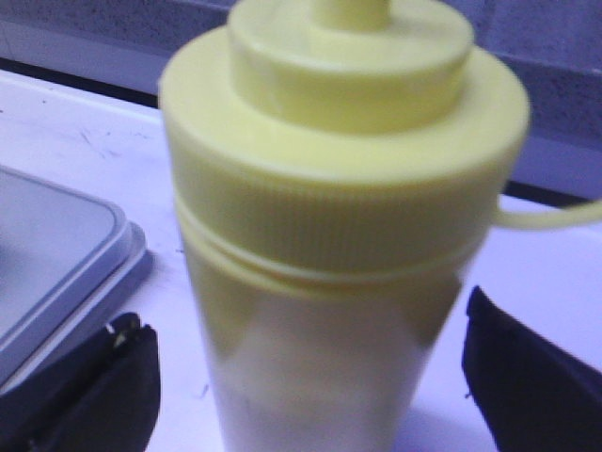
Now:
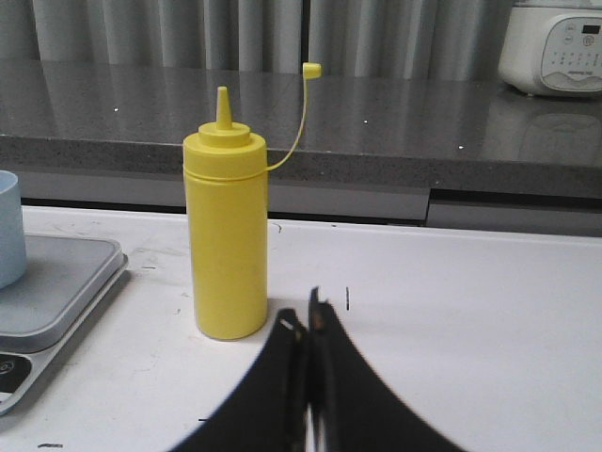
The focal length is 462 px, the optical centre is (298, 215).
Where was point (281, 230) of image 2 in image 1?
hidden
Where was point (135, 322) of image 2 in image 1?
hidden
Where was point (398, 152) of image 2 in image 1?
out of view
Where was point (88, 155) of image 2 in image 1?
[136, 17]
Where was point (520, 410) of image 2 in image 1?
out of view
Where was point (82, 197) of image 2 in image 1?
[134, 84]
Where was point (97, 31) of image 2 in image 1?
out of view
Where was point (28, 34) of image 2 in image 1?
out of view
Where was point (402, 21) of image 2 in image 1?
out of view
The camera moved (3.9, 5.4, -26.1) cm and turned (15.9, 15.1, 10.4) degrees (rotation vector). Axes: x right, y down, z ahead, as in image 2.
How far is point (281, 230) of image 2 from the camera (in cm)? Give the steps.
In image 1: hidden, so can't triangulate
Estimated depth ~ 57.4 cm
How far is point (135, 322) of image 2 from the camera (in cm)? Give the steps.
In image 1: hidden, so can't triangulate
Estimated depth ~ 40.6 cm
